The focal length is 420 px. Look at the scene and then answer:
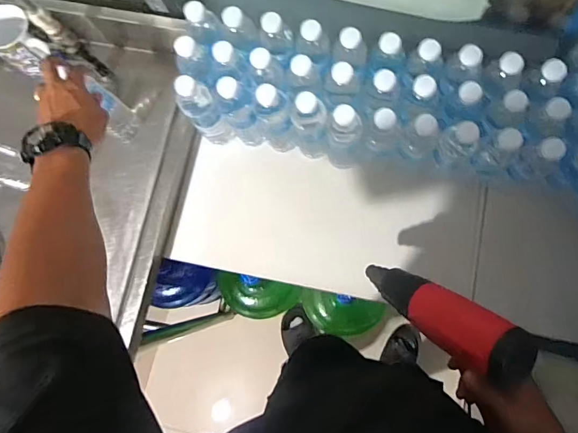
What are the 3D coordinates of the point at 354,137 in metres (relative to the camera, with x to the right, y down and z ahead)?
(0.108, -0.129, 0.669)

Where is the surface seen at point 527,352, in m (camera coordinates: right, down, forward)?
(0.272, 0.155, 0.460)

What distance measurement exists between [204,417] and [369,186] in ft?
4.078

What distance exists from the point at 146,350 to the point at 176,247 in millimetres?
901

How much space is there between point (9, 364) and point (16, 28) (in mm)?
687

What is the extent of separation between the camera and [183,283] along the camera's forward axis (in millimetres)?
1248

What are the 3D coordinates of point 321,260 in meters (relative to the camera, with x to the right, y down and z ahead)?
(0.062, 0.081, 0.780)

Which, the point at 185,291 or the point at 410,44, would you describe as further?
the point at 185,291

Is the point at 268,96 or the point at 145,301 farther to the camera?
the point at 145,301

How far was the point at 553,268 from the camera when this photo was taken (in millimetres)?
802

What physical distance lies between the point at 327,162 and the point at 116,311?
0.452m

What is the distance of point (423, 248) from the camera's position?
2.483ft

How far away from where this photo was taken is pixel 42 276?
39.2 centimetres

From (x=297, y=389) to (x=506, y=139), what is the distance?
50.5 cm

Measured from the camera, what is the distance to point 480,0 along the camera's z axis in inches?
21.30

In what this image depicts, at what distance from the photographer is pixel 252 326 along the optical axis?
1.656 meters

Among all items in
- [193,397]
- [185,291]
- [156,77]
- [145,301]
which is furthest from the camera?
[193,397]

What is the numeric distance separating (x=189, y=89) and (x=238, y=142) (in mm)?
197

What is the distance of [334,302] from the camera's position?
3.886ft

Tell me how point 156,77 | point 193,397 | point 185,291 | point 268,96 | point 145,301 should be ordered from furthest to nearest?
point 193,397 > point 185,291 > point 156,77 > point 145,301 > point 268,96

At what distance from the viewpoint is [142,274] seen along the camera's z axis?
2.479 ft

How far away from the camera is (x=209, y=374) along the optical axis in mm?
1617

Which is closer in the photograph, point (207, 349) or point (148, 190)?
point (148, 190)
